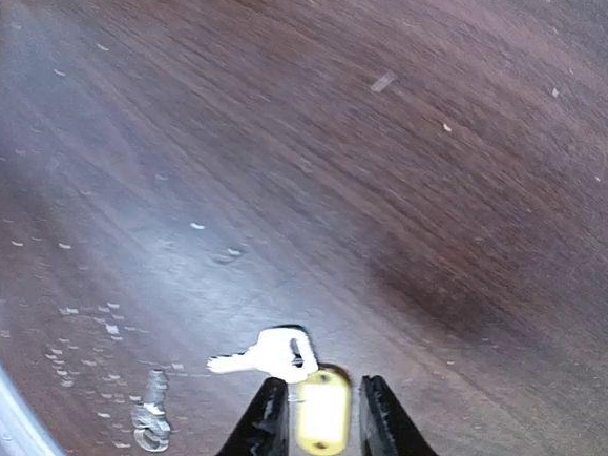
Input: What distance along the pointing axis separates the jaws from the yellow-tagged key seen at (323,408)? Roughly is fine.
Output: Something like 3cm.
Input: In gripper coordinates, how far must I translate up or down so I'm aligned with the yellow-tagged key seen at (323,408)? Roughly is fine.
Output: It's 5cm down.
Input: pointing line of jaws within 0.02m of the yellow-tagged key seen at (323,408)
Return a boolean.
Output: False
